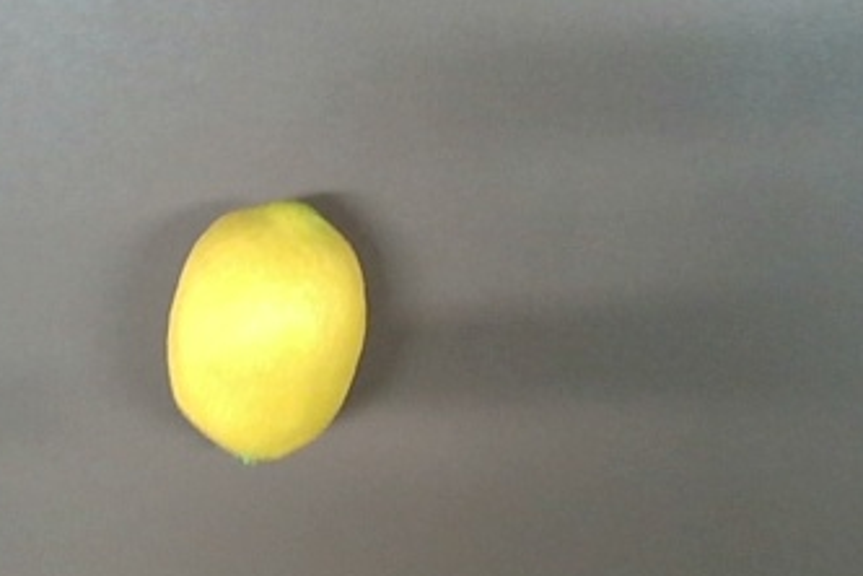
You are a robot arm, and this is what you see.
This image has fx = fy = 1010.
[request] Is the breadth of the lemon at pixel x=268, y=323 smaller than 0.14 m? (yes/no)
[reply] yes
